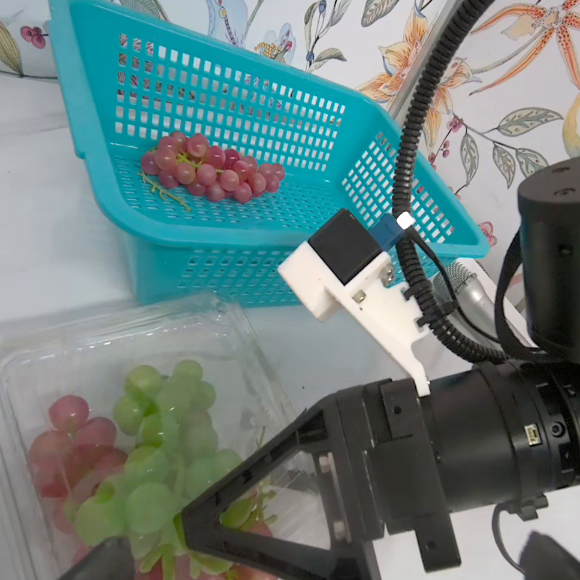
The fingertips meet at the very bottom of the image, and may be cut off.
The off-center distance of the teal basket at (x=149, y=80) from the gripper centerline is 0.164 m left.
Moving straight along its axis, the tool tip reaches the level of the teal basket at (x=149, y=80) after 0.362 m.
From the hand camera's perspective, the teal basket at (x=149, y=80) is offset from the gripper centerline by 0.114 m up.
